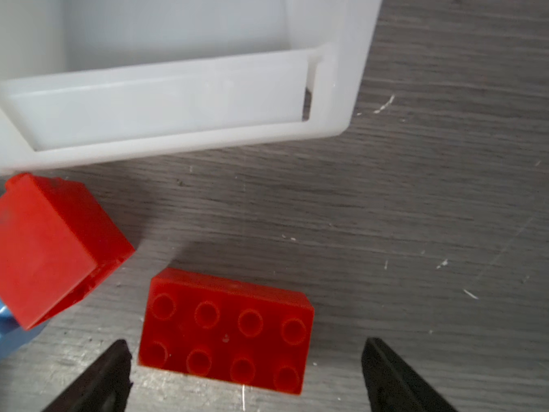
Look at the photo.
The camera sees the point at column 527, row 41 at a depth of 0.137 m.
Measured from the camera, the point at column 175, row 0 is 0.116 m away.
Seen from the camera, the point at column 461, row 143 lies at a depth of 0.133 m.
distance from the point at column 405, row 41 to the point at column 278, row 242 is roughly 0.106 m
From the viewpoint of this photo, the point at column 278, row 242 is 0.125 m away.
When the point at column 302, row 111 and the point at column 489, row 153 are compared by distance to the camera, the closer is the point at column 302, row 111.
